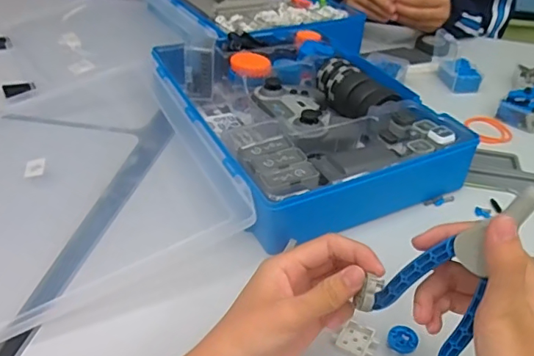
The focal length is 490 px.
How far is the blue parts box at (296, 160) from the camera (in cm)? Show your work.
Endpoints: (153, 50), (478, 141)
Physical size: about 41.6 cm
Apparent size = sqrt((478 - 153)^2 + (141 - 50)^2) = 337 px
Depth = focal length * physical size / apparent size = 490 * 41.6 / 337 = 60.5 cm
